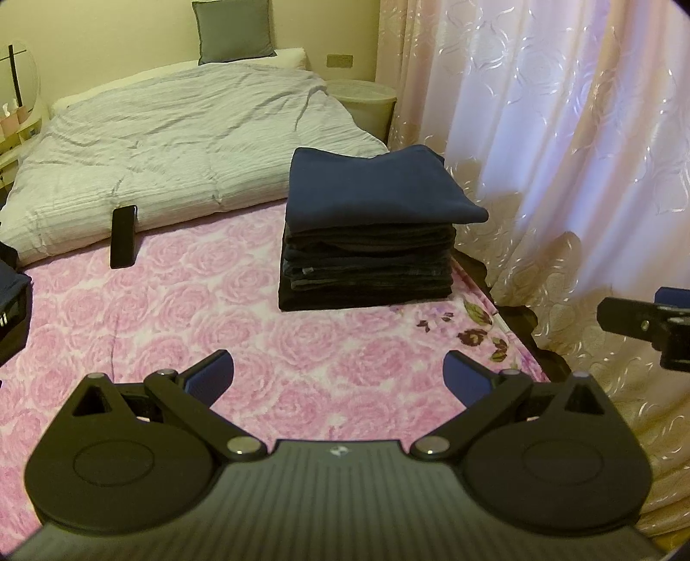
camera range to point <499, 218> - 1254 millimeters
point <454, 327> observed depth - 619 millimeters
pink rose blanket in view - True
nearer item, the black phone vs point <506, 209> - The black phone
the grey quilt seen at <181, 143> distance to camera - 966 millimeters
